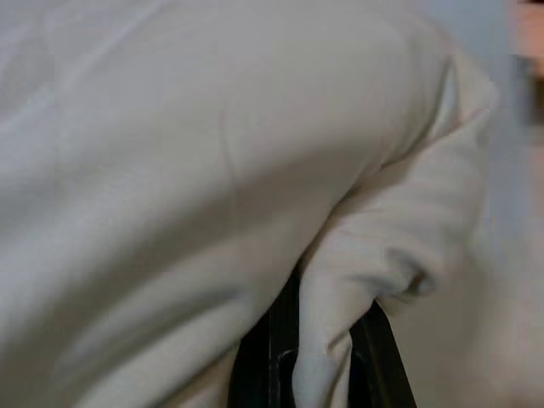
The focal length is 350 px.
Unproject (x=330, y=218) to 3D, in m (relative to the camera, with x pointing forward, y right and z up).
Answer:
(0.083, 0.014, -0.004)

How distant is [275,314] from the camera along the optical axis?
6.9cm

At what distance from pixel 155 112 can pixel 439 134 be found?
0.083 meters

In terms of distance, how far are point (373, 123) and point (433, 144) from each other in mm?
29

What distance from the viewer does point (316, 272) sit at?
0.072 meters

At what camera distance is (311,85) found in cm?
7.7

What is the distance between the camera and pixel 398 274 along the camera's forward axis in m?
0.078

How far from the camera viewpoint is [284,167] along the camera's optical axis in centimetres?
7.0

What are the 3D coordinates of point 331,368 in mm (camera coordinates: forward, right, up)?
(63, 11, -31)

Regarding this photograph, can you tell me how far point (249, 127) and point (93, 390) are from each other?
0.186 ft

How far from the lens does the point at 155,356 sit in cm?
6.2

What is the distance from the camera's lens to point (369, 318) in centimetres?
7.0

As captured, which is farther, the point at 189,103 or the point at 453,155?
the point at 453,155

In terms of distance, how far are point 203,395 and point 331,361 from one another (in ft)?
0.082

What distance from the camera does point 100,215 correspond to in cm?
6.1

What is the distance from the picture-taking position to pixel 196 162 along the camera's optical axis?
0.209 feet

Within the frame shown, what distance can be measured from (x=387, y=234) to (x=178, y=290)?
0.048 metres

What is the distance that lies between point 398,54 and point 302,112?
0.130 feet

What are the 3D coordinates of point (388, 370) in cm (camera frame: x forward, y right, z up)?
(6.2, 2.1, -3.1)

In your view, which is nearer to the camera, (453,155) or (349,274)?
(349,274)
